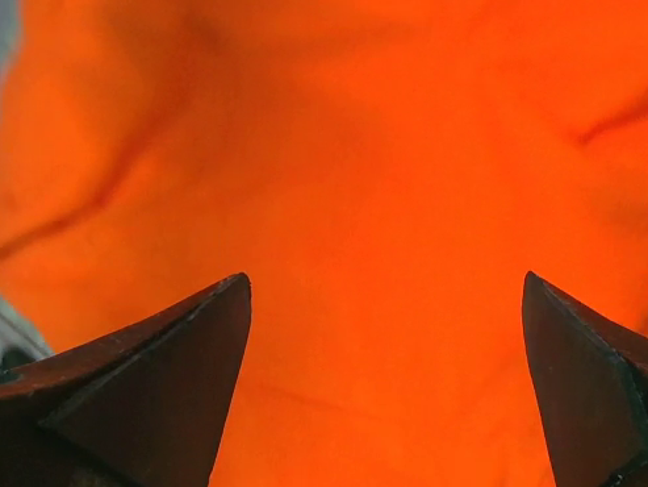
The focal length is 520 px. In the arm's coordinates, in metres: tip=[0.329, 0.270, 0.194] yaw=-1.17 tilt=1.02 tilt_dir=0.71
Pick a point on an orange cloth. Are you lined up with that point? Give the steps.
Orange cloth: pixel (238, 94)
Going straight down, the gripper lands at: (525, 274)
Error right in the image ~ -0.216 m
Error up in the image ~ 0.135 m
Image right, in the arm's axes = (cos(yaw), sin(yaw)) = (cos(-1.17), sin(-1.17)) = (0.390, -0.921)
Image up, in the arm's axes = (-sin(yaw), cos(yaw)) = (0.921, 0.390)
Move = error right * image right + error up * image up = -0.216 * (0.390, -0.921) + 0.135 * (0.921, 0.390) = (0.040, 0.252) m
New position = tip + move = (0.329, 0.270) + (0.040, 0.252) = (0.369, 0.522) m
Length of the move = sqrt(0.040**2 + 0.252**2) = 0.255 m
Lined up (within 0.02 m)? 0.255 >= 0.02, so no
